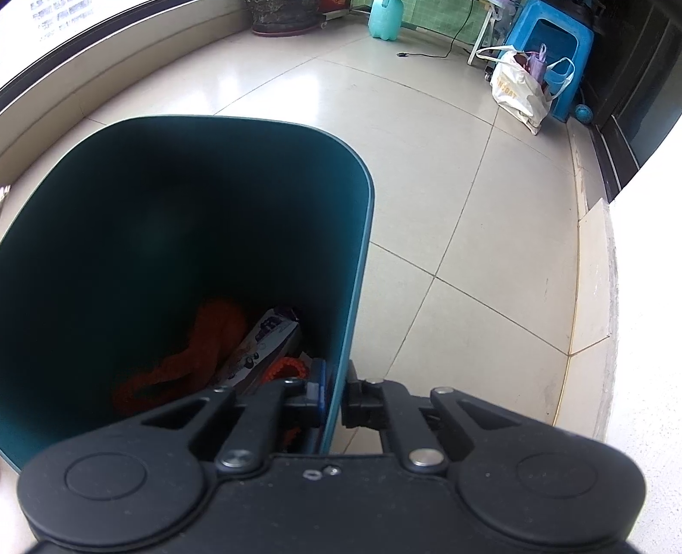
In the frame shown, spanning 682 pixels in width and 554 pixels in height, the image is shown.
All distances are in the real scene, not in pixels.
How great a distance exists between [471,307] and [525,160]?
0.48 m

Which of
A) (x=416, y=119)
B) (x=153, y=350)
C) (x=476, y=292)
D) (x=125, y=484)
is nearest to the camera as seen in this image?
(x=125, y=484)

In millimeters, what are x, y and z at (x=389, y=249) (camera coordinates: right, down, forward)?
(70, -39, 452)

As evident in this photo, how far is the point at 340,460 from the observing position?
0.179 feet

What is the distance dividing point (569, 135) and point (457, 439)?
1.12 meters

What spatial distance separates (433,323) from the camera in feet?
1.30

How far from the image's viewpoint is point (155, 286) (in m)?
0.23

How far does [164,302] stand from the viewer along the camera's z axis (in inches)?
9.72

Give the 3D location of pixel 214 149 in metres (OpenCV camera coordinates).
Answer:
(-0.075, -0.077, 0.166)

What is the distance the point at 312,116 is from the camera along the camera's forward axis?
61.2cm

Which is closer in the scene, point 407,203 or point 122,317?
point 122,317

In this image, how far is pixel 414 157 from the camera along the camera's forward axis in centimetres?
57.1

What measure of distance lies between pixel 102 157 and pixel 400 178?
47.4cm

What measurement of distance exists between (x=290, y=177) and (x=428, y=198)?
1.300ft

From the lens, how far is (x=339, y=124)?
605mm

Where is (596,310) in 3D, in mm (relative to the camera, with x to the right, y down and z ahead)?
(382, 45, 356)

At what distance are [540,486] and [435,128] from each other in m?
0.73

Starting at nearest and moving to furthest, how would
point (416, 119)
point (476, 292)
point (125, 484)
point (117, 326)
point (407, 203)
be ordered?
1. point (125, 484)
2. point (117, 326)
3. point (476, 292)
4. point (407, 203)
5. point (416, 119)

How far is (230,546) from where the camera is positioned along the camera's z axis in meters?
0.03

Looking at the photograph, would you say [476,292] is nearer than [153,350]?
No

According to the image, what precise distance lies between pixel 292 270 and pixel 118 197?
0.14 meters

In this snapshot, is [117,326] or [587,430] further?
[587,430]

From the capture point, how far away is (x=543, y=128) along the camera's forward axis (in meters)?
0.75
